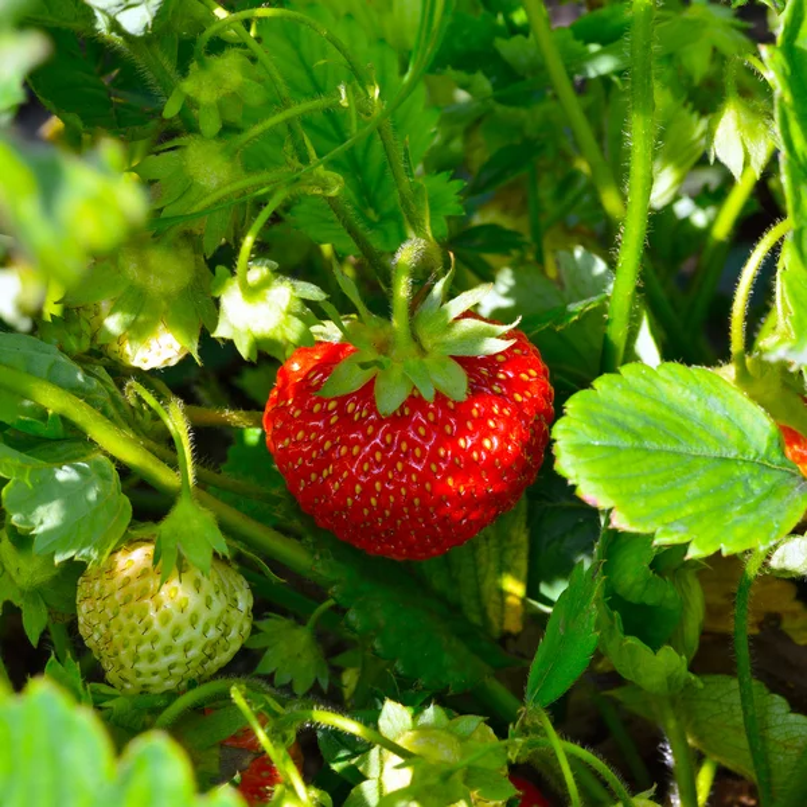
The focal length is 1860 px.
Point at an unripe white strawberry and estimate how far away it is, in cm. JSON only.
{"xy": [162, 620], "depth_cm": 23.6}
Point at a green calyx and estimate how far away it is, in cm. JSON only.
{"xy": [416, 338], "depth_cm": 24.6}
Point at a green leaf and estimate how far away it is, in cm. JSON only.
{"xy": [566, 640], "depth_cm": 23.3}
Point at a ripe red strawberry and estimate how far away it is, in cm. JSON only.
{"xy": [412, 445], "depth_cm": 24.4}
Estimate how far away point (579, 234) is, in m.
0.355
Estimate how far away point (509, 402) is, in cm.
24.8
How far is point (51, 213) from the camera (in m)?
0.139
